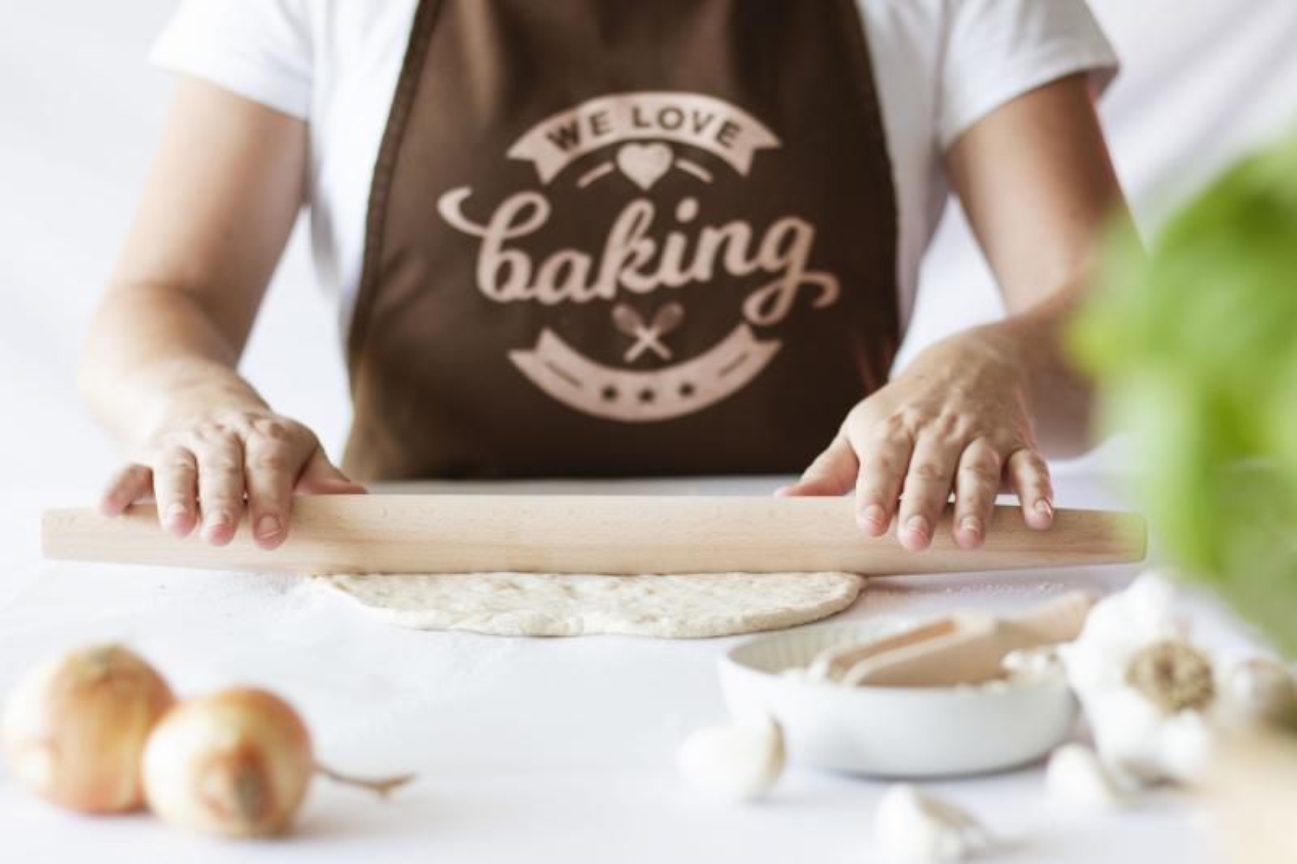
The garlic clove located at (733, 759) is approximately 1.0 inches in width.
The longest measurement of the raw dough located at (602, 602) is around 10.2 inches.
End to end, the white ceramic bowl spans about 5.0 inches.
